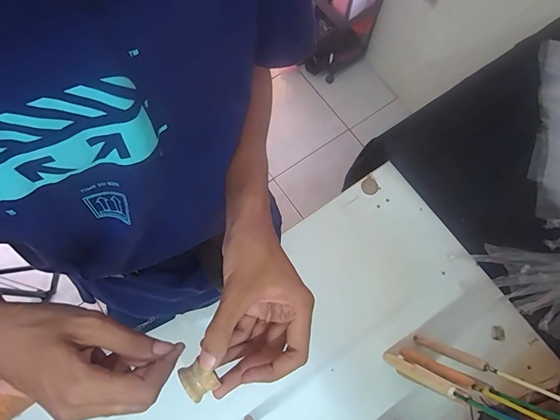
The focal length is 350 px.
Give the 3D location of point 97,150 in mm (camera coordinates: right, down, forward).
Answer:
(-123, -41, 246)

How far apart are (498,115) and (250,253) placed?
0.69m

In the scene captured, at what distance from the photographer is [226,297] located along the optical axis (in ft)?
0.91

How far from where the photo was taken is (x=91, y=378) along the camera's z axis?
0.24m

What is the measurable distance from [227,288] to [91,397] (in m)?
0.11

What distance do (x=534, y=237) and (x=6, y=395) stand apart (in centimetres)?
140.5

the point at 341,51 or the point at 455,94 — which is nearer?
the point at 455,94

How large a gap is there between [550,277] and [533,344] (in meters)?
0.12

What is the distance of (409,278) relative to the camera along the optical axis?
65.8 cm

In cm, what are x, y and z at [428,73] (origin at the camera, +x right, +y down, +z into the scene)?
(55.5, -50.7, 129.9)

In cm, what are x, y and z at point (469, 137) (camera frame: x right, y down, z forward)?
(40.9, -15.6, 74.5)

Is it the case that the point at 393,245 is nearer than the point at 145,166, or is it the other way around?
the point at 145,166

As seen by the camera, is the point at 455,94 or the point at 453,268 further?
the point at 455,94

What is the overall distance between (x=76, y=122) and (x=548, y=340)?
76.0cm

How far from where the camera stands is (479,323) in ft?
2.04

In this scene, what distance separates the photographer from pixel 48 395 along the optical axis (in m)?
0.24

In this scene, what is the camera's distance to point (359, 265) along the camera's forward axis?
2.254 ft

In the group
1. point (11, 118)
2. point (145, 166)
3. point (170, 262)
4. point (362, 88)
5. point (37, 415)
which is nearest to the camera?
point (11, 118)

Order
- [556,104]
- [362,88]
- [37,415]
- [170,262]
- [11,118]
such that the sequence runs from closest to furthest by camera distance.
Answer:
1. [11,118]
2. [170,262]
3. [37,415]
4. [556,104]
5. [362,88]

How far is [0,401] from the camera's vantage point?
102.3cm

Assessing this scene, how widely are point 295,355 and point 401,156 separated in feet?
1.76

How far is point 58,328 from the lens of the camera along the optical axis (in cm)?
25.4

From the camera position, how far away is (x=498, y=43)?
104.8 cm
